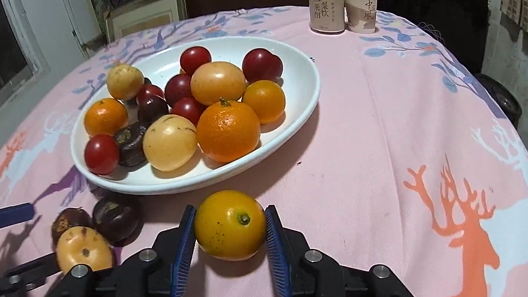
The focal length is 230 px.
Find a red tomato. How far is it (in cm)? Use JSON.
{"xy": [101, 155], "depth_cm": 15.2}
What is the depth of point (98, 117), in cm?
19.4
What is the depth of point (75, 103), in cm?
34.6
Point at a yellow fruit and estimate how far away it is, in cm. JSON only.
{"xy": [229, 220], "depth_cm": 10.0}
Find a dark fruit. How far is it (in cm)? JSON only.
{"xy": [117, 213], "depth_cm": 14.3}
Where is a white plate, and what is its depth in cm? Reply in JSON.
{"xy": [300, 83], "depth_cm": 20.7}
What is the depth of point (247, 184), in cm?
16.4
